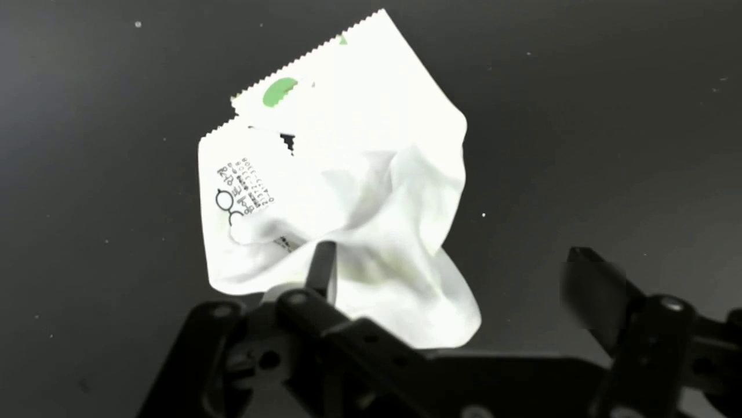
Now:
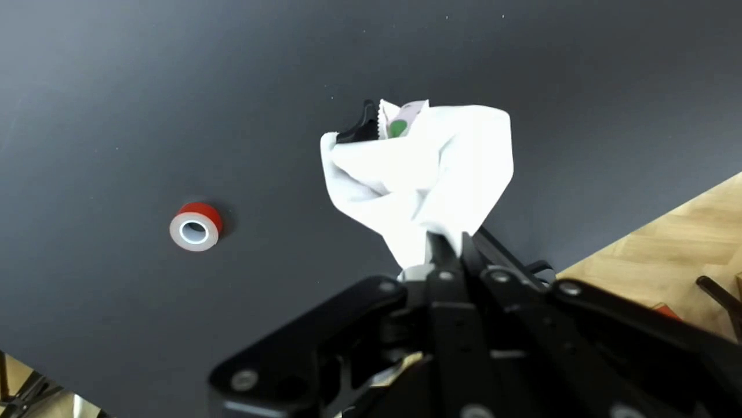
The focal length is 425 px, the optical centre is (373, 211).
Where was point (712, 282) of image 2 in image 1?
out of view
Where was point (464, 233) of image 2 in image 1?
moved
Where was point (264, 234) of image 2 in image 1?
out of view
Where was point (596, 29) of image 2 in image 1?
[527, 277]
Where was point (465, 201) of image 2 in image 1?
moved
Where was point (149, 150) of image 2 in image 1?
out of view
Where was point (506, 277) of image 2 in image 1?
on the gripper
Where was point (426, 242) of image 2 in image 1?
moved
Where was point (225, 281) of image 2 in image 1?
out of view
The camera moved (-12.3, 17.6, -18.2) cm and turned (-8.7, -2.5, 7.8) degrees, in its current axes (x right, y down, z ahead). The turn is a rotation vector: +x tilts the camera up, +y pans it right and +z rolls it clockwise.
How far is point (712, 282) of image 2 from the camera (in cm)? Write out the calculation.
Same point in image 1: out of view, so can't triangulate
Depth: about 167.6 cm
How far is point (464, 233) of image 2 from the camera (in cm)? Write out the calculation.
Same point in image 1: it moved, so can't triangulate
Depth: about 16.3 cm
